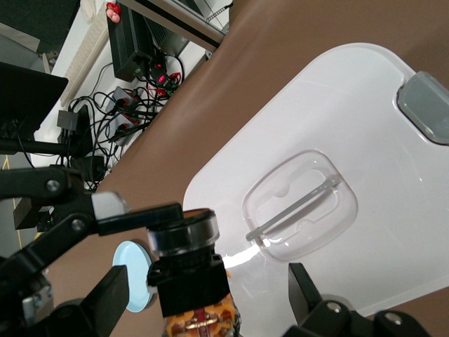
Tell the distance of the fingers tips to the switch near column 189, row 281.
22 mm

